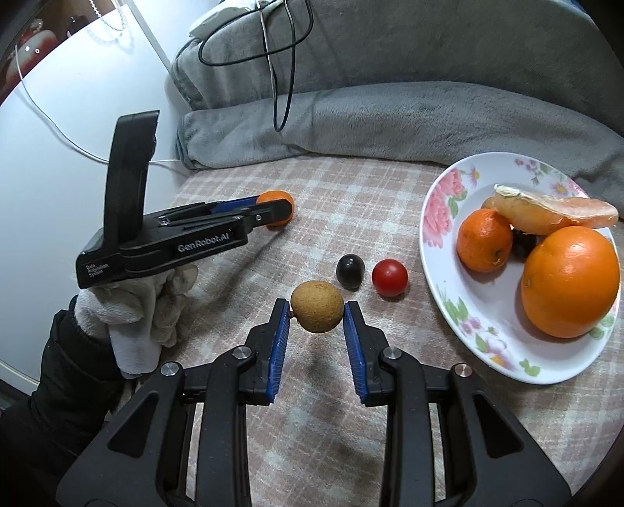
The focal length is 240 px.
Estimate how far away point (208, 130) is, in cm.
32.7
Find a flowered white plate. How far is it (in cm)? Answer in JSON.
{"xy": [467, 311], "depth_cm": 10.9}
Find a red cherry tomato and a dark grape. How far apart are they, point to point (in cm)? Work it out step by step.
Red cherry tomato: pixel (389, 277), depth ≈ 14.2 cm
Dark grape: pixel (350, 269), depth ≈ 15.9 cm
Gap across the image ≈ 2.2 cm
Depth gap = 15.9 − 14.2 = 1.7 cm
Straight-line distance = √(gap across the image² + depth gap²) = √(2.2² + 1.7²) = 2.8 cm
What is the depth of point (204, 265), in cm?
23.5
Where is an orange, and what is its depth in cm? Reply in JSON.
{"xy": [277, 195], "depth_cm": 21.7}
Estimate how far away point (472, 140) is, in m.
0.167
